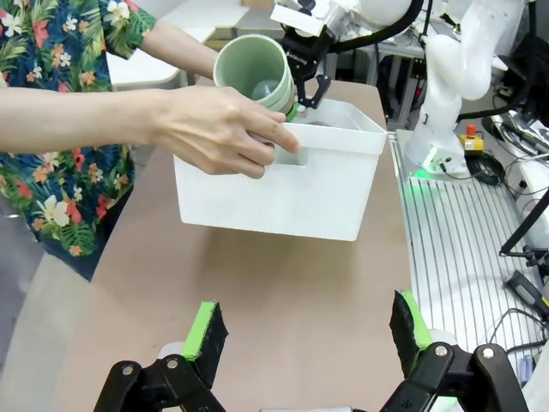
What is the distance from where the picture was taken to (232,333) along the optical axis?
1.557 feet

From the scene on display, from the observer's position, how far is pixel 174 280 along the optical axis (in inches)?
20.97

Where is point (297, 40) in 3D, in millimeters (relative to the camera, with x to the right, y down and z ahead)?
(33, -264, 431)

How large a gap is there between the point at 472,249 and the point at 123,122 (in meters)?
0.846

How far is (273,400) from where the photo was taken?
1.338ft

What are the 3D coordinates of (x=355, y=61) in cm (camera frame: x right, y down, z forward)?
(67.2, -127.4, 236.9)

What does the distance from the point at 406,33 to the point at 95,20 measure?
6.817 feet

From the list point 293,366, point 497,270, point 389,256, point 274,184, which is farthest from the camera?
point 497,270

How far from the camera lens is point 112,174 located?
0.648 m

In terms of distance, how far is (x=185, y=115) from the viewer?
0.267 m

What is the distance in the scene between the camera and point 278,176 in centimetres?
39.4

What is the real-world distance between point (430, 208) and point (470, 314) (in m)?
0.327

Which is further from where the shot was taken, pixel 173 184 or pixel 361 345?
pixel 173 184

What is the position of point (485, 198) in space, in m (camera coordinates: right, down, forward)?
(0.668, -0.043, 0.840)

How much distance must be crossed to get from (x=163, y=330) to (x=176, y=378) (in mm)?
446

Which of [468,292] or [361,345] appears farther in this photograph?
[468,292]

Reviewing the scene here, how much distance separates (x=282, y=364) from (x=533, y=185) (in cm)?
91.6

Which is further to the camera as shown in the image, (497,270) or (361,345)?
(497,270)

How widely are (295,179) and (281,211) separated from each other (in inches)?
2.16

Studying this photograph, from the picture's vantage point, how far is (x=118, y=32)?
513 millimetres

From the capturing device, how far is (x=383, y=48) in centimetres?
167.6

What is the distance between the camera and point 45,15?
13.22 inches

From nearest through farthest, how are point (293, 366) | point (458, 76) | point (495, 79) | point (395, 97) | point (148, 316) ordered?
point (293, 366)
point (148, 316)
point (458, 76)
point (395, 97)
point (495, 79)
